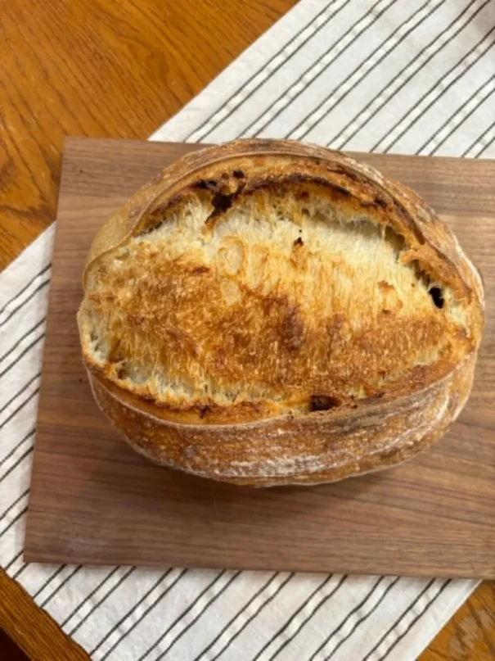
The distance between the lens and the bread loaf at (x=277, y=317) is 64.0 cm.
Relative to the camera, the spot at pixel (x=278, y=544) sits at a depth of 71.4 cm.
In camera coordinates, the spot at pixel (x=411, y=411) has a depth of 64.8 cm.
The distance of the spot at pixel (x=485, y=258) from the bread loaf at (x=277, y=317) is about 18.2 cm.
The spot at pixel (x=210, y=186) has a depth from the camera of 66.0 cm.
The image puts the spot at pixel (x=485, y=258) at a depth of 74.5 cm.
